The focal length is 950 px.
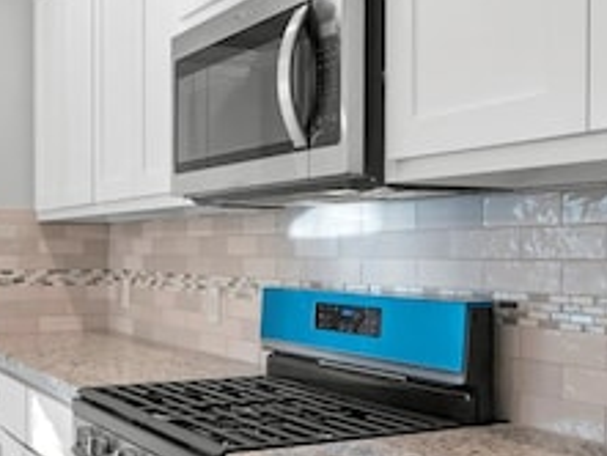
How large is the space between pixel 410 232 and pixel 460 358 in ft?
1.29

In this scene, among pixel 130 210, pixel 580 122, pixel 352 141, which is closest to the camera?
pixel 580 122

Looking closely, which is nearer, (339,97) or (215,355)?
(339,97)

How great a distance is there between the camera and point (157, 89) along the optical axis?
2575 millimetres

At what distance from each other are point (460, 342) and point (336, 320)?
40cm

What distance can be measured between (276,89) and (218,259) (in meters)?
1.13

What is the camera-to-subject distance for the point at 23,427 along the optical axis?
8.43 feet

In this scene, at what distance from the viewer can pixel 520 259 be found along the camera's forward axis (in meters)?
1.81

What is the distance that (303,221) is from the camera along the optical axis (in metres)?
2.46

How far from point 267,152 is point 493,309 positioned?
516 millimetres

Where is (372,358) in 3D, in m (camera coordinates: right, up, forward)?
(0.14, -0.27, 1.99)

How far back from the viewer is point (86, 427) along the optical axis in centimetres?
200

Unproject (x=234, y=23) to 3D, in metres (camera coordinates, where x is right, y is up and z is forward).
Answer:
(-0.14, 0.42, 1.97)

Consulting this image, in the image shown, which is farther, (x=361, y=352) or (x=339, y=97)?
(x=361, y=352)

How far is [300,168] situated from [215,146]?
387mm

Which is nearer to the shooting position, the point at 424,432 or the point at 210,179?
the point at 424,432

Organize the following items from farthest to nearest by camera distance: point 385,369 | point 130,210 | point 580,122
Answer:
point 130,210, point 385,369, point 580,122

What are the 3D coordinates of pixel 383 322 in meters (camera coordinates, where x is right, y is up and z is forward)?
(0.16, -0.19, 1.96)

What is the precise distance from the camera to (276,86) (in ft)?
6.00

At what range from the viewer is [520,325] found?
5.90ft

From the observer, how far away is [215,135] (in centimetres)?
208

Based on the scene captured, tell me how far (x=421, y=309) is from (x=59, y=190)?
1.84 metres

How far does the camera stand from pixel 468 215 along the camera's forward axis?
76.1 inches
